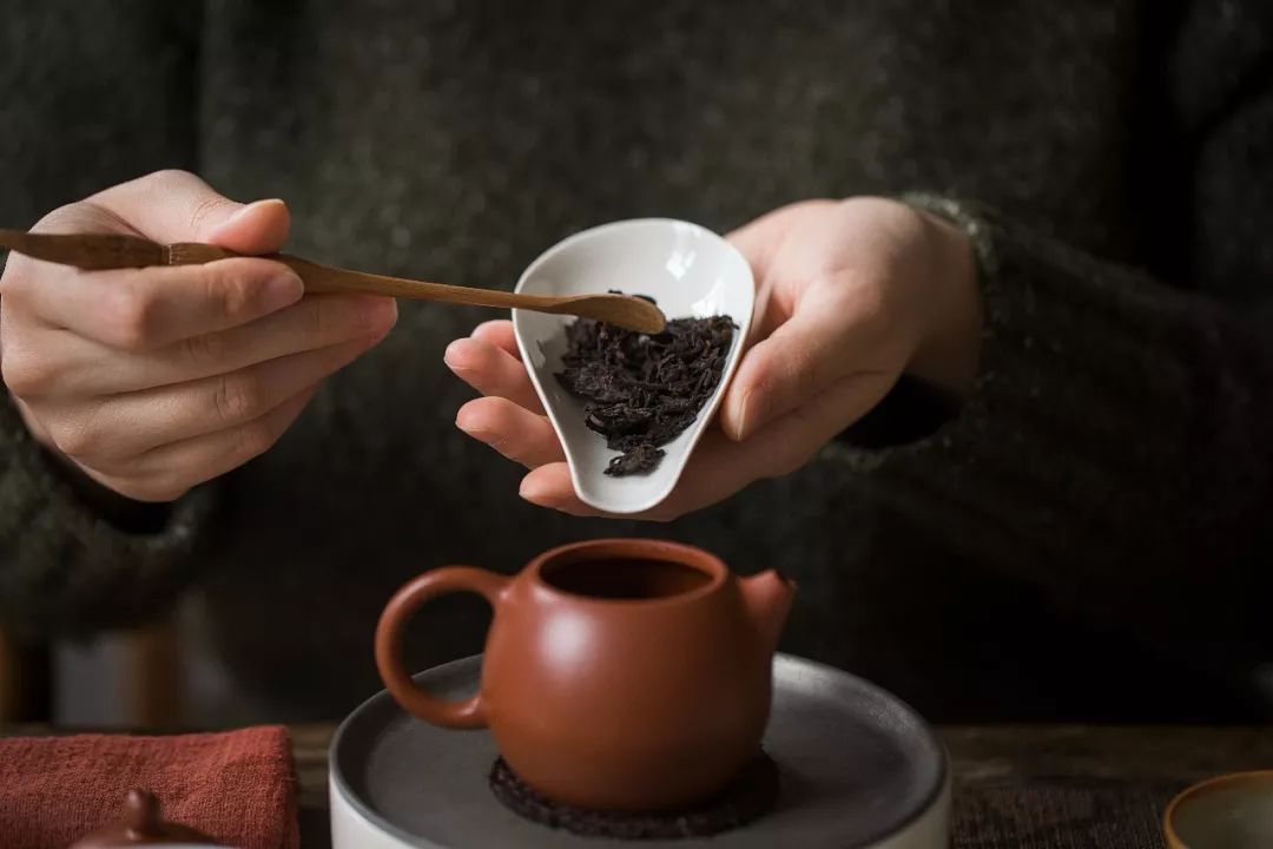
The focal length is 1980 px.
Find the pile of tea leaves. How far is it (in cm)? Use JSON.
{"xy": [645, 382], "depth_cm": 73.1}
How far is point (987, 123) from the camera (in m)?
0.92
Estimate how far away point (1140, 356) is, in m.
0.84
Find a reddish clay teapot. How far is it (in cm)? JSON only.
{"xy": [613, 670], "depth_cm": 55.6}
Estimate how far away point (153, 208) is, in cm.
66.7
